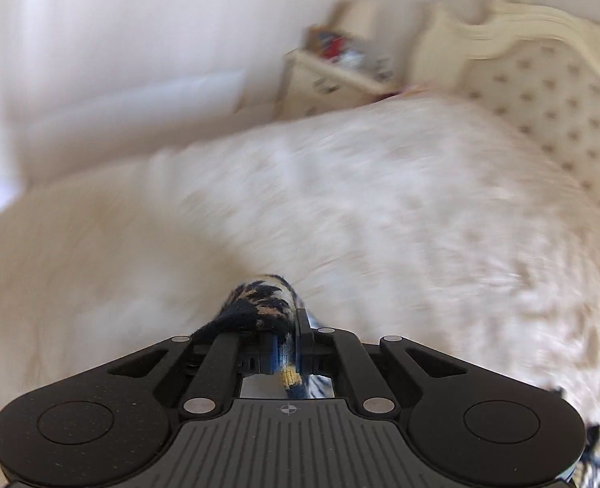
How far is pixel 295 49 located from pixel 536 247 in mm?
1393

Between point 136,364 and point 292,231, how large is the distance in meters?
0.263

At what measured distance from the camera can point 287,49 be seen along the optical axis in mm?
1307

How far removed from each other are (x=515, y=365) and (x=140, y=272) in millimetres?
461

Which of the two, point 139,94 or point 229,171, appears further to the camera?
point 139,94

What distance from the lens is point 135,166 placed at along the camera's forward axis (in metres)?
0.305

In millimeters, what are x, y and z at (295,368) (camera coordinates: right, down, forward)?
(-1, 43, 101)

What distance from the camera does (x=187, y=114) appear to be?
1101 millimetres

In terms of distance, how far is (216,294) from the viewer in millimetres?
255

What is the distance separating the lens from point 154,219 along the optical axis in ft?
0.896

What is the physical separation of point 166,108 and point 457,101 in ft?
3.919

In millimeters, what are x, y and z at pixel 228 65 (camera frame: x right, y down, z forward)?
(-297, -755, 1101)

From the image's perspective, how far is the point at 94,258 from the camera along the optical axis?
0.717ft

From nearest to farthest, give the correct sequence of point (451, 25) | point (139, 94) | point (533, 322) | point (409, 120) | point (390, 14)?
point (533, 322) < point (409, 120) < point (139, 94) < point (451, 25) < point (390, 14)

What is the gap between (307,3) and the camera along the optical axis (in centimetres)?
115.7

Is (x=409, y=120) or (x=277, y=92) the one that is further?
(x=277, y=92)

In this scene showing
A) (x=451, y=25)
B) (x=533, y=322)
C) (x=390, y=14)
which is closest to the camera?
(x=533, y=322)

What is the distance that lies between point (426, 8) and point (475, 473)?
70.89 inches

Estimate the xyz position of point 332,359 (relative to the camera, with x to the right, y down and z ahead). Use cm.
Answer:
(1.1, 3.7, 9.4)

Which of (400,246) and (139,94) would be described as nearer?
(400,246)

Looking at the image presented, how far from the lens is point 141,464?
38 mm

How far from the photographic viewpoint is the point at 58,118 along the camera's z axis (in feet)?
2.175

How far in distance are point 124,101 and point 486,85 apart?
157.2 cm
